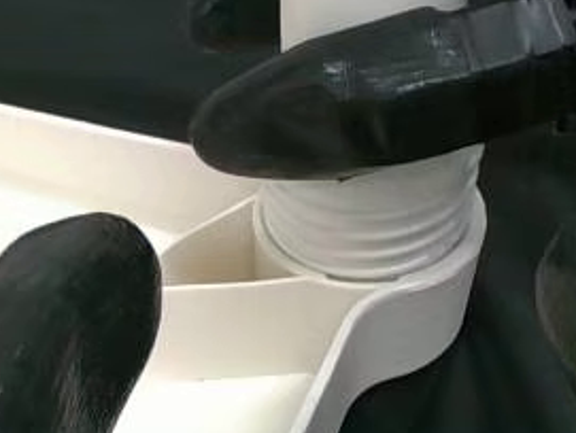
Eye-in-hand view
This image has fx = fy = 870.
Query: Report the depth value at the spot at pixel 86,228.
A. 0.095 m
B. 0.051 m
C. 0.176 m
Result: A
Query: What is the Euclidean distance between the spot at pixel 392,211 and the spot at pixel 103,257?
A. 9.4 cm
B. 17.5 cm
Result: A
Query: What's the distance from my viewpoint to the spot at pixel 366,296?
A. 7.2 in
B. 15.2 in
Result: A
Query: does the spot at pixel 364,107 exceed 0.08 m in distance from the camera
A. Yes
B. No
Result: A
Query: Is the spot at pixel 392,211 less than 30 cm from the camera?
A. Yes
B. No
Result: A
